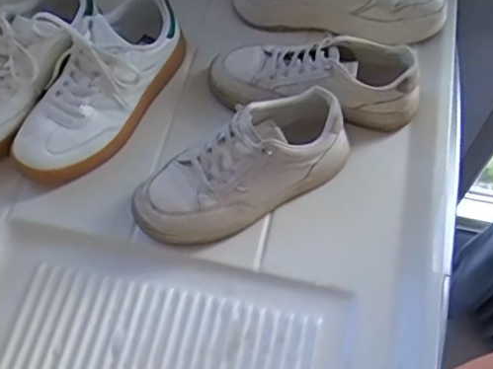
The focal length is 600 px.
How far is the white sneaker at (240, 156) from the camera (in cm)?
60.3
